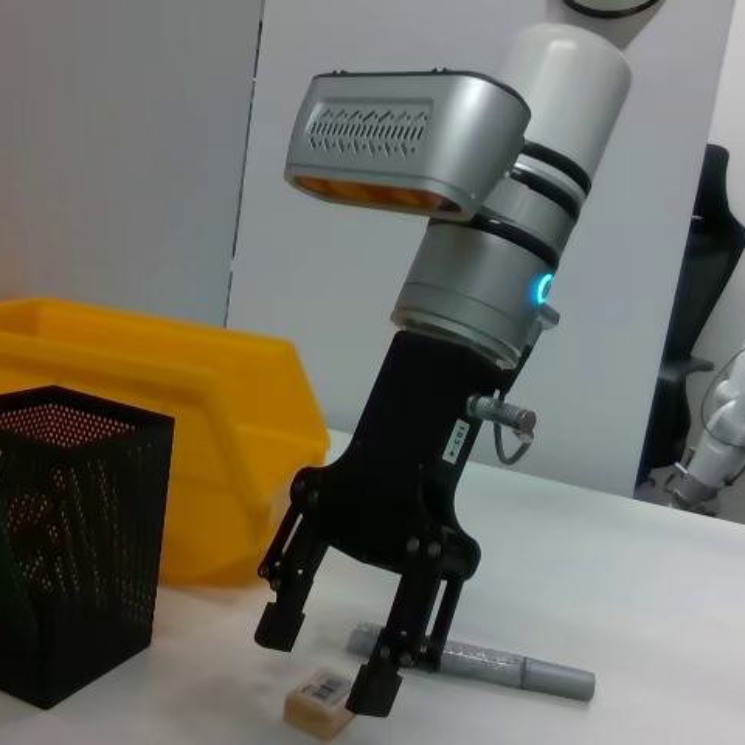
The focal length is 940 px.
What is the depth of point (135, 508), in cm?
40.2
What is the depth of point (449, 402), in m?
0.371
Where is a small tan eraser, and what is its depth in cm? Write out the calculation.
Pixel: (318, 703)
Edge pixels: (292, 691), (353, 717)
Size in pixels = sqrt((353 - 292)**2 + (717 - 691)**2) = 66 px
True size ~ 2.8 cm
Depth = focal length * true size / size in pixels = 940 * 2.8 / 66 = 39.9 cm
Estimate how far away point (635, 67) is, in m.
0.795
